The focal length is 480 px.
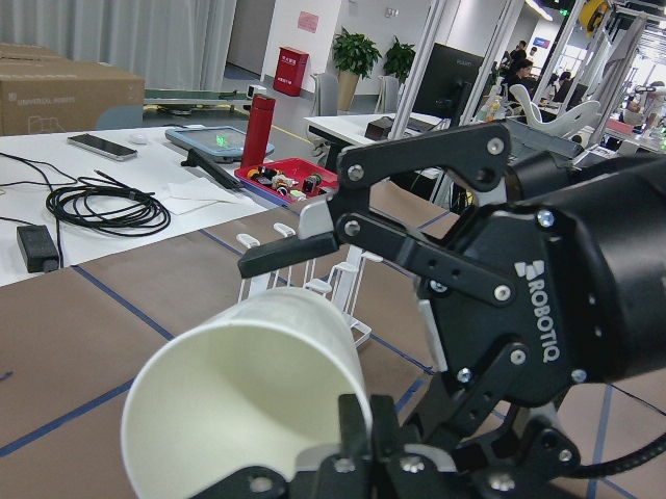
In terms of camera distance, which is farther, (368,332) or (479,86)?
(479,86)

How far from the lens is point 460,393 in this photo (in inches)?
7.18

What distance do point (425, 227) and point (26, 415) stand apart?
92.3cm

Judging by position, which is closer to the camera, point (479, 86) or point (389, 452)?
point (389, 452)

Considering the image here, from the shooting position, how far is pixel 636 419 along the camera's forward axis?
731 millimetres

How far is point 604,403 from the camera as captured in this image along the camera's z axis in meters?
0.743

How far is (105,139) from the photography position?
4.360 ft

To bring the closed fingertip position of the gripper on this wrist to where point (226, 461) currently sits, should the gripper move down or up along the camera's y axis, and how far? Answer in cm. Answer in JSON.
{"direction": "down", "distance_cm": 2.3}

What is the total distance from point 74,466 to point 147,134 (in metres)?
1.209

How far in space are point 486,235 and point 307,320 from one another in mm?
70

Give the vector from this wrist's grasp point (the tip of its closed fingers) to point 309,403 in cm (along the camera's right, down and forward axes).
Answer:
(-2.4, 0.9, 4.9)

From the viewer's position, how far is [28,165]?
1082mm

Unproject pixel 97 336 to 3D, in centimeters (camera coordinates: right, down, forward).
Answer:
(-28.8, 10.3, 58.4)

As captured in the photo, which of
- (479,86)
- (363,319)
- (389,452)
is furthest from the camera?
(479,86)

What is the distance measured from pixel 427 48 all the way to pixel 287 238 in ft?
4.007

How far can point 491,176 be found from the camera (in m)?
0.169

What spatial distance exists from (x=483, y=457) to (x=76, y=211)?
3.161 feet

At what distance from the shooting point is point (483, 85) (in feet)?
5.910

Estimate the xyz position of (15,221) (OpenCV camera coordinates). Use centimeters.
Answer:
(-58.5, -5.4, 87.8)

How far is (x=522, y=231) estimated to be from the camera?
169 mm

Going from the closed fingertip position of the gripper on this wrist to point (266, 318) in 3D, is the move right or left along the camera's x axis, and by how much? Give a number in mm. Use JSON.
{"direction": "left", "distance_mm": 35}

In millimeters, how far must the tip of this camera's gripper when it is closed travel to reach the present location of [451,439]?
42

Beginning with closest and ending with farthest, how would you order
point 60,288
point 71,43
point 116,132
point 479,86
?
point 60,288, point 116,132, point 479,86, point 71,43

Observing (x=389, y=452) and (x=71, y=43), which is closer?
(x=389, y=452)

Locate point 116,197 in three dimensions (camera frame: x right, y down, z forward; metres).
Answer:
(-0.483, -0.120, 1.061)

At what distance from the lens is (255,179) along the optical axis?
1299 millimetres

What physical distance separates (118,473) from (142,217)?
659mm
